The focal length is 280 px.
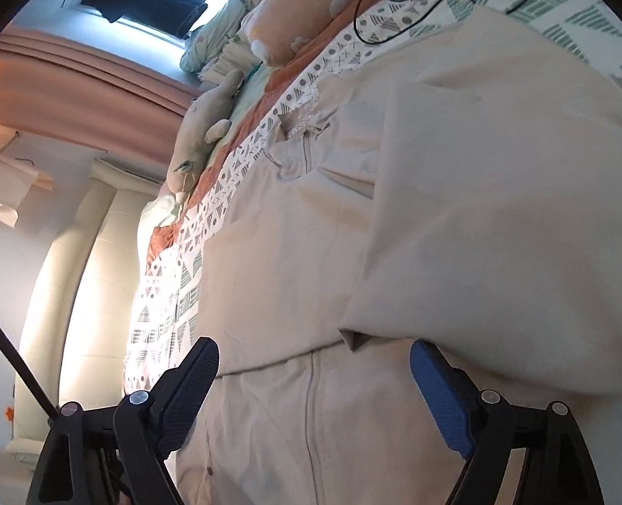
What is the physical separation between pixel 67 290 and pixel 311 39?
1.50m

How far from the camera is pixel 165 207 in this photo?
4.303 feet

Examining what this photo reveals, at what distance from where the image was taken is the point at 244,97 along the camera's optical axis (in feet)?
3.86

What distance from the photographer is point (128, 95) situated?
1189 mm

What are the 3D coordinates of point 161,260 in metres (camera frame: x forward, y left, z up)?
(1.070, 0.606, -0.024)

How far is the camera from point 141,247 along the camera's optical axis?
1.33 metres

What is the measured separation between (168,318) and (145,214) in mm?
1016

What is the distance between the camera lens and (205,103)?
3.937 feet

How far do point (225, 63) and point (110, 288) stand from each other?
130.7cm

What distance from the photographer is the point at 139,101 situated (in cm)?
124.6

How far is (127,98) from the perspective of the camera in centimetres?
120.3

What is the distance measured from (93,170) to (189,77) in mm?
866

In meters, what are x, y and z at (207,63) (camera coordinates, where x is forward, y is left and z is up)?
(1.315, 0.585, 1.079)

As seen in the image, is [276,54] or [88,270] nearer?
[276,54]

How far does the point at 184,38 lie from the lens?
1.35 m

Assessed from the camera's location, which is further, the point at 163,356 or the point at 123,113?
the point at 123,113

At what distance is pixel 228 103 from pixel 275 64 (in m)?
0.53

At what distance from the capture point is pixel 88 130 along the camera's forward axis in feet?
4.10

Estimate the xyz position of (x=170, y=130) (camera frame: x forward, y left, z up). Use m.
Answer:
(1.440, 0.815, 0.722)

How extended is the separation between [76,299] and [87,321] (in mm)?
136

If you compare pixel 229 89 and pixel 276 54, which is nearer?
pixel 276 54
